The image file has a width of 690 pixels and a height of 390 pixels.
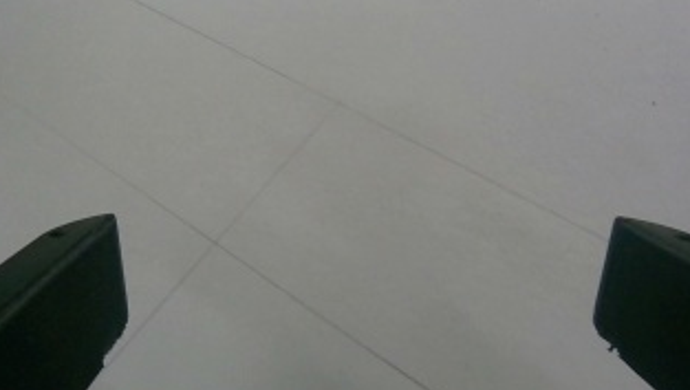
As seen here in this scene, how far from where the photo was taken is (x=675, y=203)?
211 mm

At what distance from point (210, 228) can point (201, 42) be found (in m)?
0.115

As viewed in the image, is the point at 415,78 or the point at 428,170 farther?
the point at 415,78

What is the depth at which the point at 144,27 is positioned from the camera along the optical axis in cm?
26.7

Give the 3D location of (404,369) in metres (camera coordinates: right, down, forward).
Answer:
(0.021, 0.064, 0.175)

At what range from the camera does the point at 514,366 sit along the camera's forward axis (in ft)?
0.579

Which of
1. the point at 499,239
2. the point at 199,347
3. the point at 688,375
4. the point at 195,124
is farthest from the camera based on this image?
the point at 195,124

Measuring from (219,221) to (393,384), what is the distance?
3.84 inches

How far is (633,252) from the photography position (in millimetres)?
85

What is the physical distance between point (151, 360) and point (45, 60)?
0.597 feet

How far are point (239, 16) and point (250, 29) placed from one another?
0.013 m

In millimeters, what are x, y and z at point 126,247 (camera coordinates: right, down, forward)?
(-93, 23, 198)

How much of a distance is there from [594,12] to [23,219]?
1.012 ft

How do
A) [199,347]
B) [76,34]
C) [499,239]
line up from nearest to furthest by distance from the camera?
[199,347] → [499,239] → [76,34]

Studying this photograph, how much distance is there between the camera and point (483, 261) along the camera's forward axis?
19.7 cm

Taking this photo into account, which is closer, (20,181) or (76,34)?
(20,181)

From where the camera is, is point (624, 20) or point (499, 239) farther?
point (624, 20)

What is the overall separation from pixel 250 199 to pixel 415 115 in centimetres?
8.9

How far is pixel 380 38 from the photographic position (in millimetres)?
262

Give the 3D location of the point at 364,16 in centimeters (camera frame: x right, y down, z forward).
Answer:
(1.1, -10.0, 27.1)

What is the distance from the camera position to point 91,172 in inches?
8.55

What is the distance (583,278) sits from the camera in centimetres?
19.4

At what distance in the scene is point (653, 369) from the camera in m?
0.082
